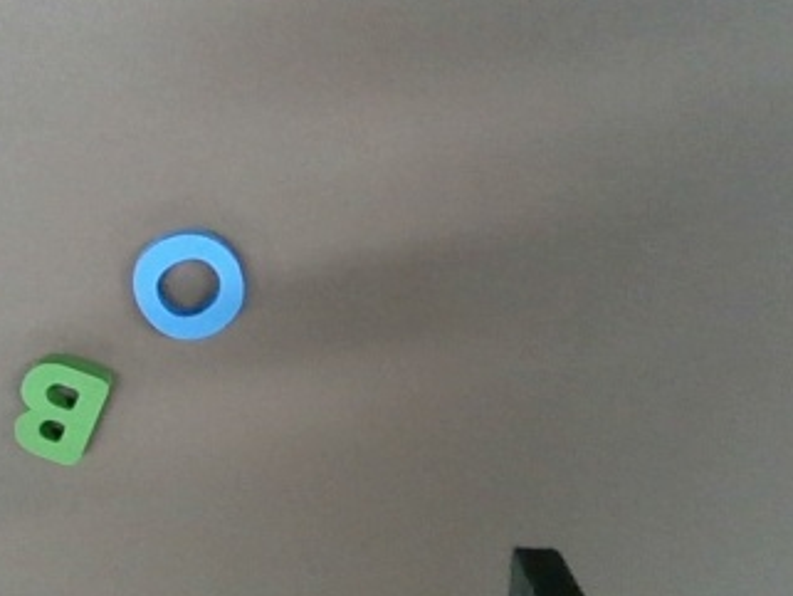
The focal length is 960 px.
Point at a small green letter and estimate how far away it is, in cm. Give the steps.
Position in the image: (65, 391)
Opposite edges: (20, 391), (96, 421)
Span in pixels = √((96 − 20)² + (421 − 391)²) = 82 px
True span ≈ 2.4 cm
Distance = focal length × true span / span in pixels = 960 × 2.4 / 82 = 28.1 cm
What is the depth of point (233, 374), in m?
0.300
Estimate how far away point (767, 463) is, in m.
0.323
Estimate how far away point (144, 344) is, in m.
0.295
